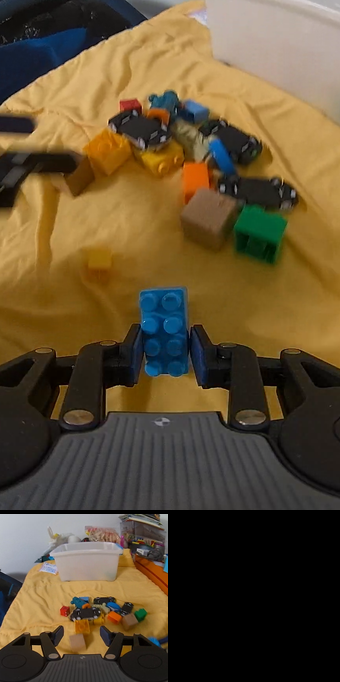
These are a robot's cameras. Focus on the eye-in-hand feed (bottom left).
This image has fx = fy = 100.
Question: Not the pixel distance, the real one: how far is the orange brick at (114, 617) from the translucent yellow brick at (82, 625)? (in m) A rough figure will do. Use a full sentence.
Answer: Measured in 3D, the distance from the orange brick at (114, 617) to the translucent yellow brick at (82, 625) is 0.08 meters.

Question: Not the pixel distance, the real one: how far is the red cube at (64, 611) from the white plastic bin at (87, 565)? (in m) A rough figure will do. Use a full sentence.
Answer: Measured in 3D, the distance from the red cube at (64, 611) to the white plastic bin at (87, 565) is 0.20 meters.

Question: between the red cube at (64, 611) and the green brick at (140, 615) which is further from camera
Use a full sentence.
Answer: For the red cube at (64, 611) versus the green brick at (140, 615), the deeper object is the red cube.

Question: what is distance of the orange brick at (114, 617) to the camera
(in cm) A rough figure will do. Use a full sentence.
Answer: Looking through the camera, the orange brick at (114, 617) is about 23 centimeters away.

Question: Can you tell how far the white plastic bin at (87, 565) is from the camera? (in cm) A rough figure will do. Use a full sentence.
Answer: The estimated depth of the white plastic bin at (87, 565) from the camera is 34 centimeters.

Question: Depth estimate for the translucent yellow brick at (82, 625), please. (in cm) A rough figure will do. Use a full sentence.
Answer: Looking through the camera, the translucent yellow brick at (82, 625) is about 21 centimeters away.

